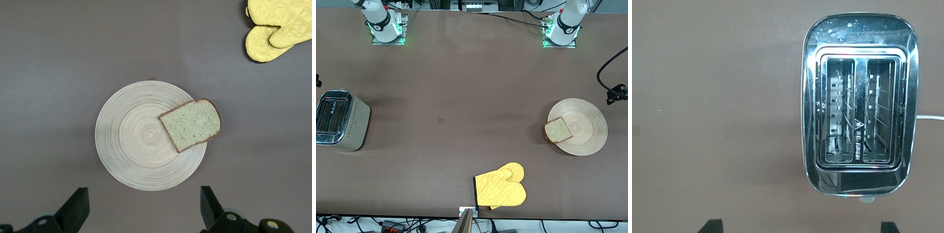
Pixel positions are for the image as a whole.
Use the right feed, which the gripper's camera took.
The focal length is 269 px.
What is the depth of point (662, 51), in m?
0.521
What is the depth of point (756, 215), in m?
0.588
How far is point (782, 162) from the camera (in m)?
0.564
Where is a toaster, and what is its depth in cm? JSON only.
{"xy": [861, 102], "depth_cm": 35.9}
